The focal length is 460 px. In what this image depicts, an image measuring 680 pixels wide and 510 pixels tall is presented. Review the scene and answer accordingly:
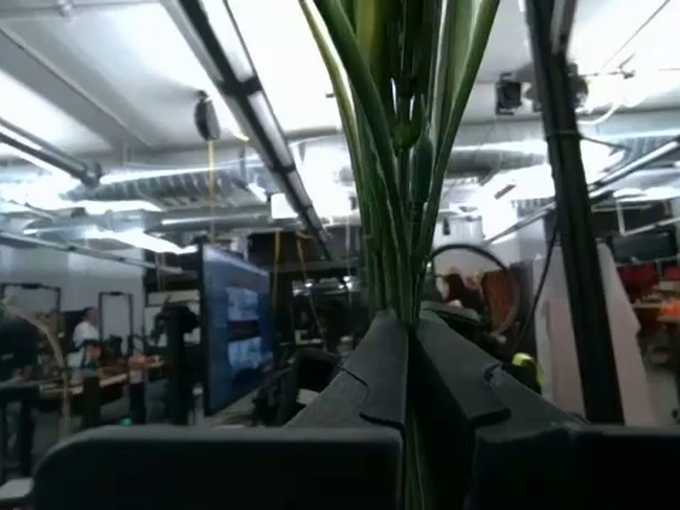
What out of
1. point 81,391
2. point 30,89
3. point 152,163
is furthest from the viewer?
point 152,163

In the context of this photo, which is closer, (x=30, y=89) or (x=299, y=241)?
(x=30, y=89)

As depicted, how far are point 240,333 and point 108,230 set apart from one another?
4325 millimetres

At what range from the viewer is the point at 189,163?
4.30 m

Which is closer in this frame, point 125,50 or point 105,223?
point 125,50

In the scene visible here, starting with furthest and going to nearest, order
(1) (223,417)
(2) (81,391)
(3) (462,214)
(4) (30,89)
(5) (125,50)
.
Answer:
(3) (462,214), (2) (81,391), (4) (30,89), (5) (125,50), (1) (223,417)

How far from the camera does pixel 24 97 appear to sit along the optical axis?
3489mm

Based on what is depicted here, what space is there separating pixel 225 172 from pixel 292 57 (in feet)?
4.96

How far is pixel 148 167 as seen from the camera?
430.4cm

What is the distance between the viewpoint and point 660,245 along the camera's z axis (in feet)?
15.91

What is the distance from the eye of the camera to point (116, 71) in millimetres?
3282

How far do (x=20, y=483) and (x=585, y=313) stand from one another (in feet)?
15.39

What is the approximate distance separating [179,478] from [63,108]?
4.35 meters

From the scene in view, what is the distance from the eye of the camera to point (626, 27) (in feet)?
9.51

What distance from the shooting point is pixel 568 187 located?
0.58 metres

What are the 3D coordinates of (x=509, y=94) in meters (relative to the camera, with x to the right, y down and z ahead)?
(1.248, -1.184, 3.308)

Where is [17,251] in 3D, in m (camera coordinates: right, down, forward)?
(-3.348, -0.036, 4.947)

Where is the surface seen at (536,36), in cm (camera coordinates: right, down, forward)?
(26.8, -29.9, 61.0)

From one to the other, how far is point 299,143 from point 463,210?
184.4 centimetres

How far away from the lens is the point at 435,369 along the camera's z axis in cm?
7.6

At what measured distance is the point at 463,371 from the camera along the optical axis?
0.07 meters

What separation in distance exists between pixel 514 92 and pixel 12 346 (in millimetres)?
4503
